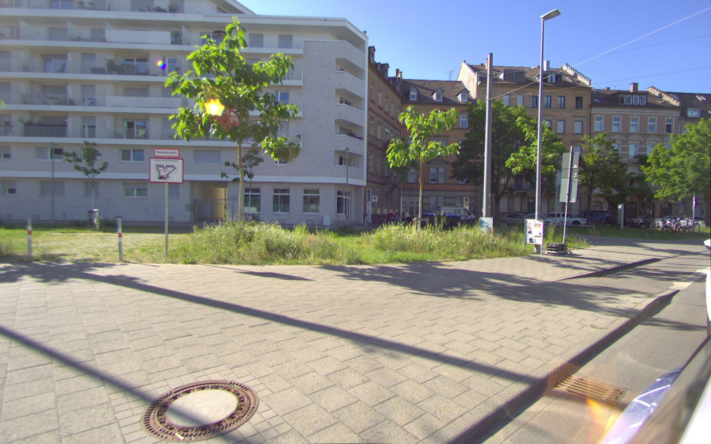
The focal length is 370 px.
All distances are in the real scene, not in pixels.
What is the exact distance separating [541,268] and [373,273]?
16.4 ft

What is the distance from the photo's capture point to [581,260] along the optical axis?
11.8m

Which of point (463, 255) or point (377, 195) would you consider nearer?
point (463, 255)

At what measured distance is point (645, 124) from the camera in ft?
167

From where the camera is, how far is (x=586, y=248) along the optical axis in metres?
15.7

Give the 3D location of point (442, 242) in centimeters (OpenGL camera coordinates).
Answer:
(305, -79, -1221)

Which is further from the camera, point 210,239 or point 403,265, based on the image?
point 210,239

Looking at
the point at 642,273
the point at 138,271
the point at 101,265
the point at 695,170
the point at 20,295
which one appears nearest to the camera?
the point at 20,295

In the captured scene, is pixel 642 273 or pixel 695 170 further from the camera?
pixel 695 170

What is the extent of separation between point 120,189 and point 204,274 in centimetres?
3288

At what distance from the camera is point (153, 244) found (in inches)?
470

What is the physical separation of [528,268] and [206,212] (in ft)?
104

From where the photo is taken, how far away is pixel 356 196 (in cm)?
3788

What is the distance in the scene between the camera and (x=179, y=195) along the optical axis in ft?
112

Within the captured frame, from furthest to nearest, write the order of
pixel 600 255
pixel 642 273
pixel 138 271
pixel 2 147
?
pixel 2 147 > pixel 600 255 > pixel 642 273 > pixel 138 271

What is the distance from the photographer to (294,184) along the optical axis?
113ft

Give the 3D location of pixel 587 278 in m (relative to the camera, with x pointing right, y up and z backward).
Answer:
(5.65, -1.39, -8.79)

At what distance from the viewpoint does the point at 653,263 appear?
12167 mm

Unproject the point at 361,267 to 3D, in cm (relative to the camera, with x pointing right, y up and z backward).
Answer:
(26, -112, -854)

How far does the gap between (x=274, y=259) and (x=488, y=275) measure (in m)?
5.10

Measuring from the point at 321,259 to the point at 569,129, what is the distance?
174 ft

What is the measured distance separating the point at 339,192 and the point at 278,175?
20.2ft

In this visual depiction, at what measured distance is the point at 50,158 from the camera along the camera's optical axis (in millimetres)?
35968
